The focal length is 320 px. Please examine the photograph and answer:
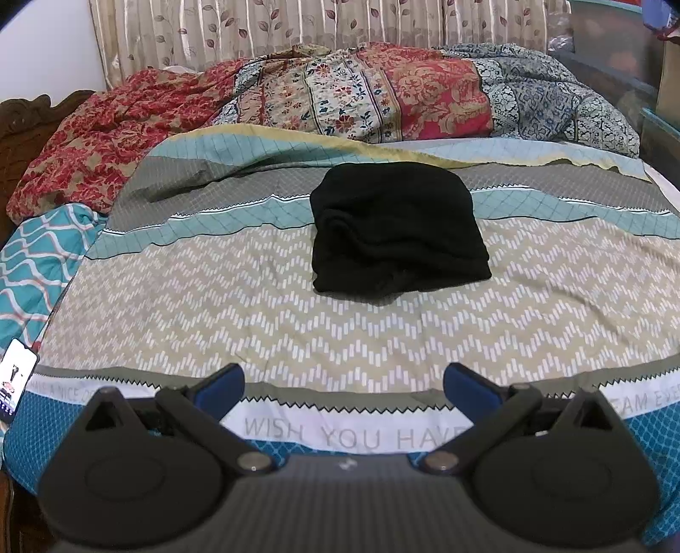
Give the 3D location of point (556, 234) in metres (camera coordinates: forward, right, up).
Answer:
(0.383, 0.305, 0.084)

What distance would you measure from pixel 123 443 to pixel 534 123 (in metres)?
0.860

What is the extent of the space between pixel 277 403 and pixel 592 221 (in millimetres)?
509

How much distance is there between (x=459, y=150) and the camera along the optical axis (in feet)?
1.854

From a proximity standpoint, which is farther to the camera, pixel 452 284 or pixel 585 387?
pixel 452 284

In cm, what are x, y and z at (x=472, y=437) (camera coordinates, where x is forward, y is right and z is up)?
(6.7, 3.1, -3.5)

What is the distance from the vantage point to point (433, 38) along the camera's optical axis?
0.940m

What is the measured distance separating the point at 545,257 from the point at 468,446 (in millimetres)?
376

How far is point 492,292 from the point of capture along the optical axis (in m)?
0.343

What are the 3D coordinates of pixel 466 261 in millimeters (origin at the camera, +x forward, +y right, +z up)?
(351, 139, 35)

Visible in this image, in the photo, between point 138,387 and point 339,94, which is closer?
point 138,387

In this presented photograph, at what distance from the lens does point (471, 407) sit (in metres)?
0.114

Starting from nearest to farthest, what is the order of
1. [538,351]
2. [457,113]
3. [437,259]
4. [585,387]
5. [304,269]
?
[585,387] → [538,351] → [437,259] → [304,269] → [457,113]

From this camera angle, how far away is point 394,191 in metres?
0.388

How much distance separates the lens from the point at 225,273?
16.54 inches

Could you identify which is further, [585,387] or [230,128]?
[230,128]

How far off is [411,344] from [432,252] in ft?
0.350

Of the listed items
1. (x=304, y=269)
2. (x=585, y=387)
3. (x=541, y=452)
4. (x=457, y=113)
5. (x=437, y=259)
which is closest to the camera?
(x=541, y=452)

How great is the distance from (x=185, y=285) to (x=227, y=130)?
0.409m

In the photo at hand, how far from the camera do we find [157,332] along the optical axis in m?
0.354

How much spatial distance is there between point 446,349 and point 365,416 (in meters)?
0.106

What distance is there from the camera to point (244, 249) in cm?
45.2

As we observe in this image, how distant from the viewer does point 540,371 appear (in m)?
0.261
